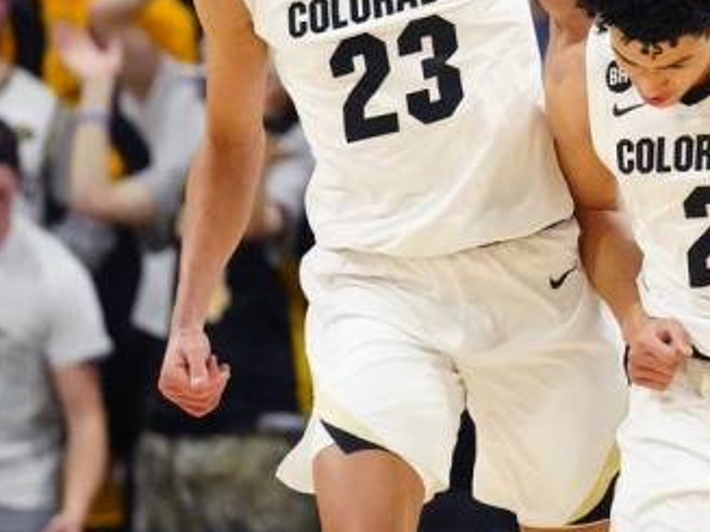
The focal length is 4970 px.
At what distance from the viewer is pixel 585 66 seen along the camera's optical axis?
11.1 meters

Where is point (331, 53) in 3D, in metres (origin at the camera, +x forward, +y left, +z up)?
(11.07, 0.05, 0.47)

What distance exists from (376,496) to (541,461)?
0.87 m

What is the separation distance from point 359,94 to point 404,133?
134 mm

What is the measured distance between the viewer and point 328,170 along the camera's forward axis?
11.4m

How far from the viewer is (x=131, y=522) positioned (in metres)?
17.5

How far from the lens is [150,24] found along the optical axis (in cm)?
1919

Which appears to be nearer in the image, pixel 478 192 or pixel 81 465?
pixel 478 192

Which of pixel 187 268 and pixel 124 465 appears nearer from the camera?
pixel 187 268

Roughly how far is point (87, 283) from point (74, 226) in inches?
38.4

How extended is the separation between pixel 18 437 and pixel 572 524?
6.07 m

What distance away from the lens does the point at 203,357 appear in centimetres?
1117

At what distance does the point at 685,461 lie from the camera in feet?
35.2

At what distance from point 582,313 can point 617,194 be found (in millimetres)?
298

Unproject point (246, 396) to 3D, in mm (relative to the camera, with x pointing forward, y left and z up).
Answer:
(16939, 369, -443)

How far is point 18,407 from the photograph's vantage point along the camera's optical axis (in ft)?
56.9

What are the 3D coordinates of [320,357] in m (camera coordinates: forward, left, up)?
(11.15, 0.08, -0.20)

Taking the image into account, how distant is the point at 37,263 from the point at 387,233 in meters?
6.31

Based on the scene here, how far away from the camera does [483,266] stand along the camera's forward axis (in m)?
11.2

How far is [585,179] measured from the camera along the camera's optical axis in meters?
11.4
